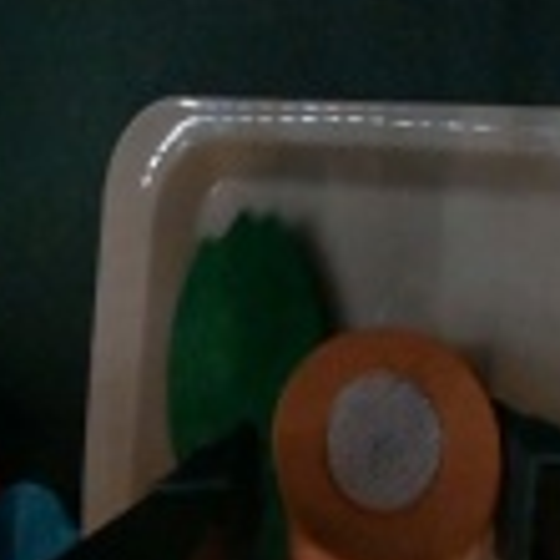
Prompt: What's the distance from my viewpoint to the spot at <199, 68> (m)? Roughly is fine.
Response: 0.18 m

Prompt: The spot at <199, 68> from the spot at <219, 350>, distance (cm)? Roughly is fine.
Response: 5 cm

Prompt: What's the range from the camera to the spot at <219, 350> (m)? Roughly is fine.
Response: 0.17 m

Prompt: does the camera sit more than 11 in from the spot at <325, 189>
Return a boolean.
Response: false

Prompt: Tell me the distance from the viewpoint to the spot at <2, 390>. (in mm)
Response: 210 mm

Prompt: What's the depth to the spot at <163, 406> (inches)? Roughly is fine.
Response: 8 in

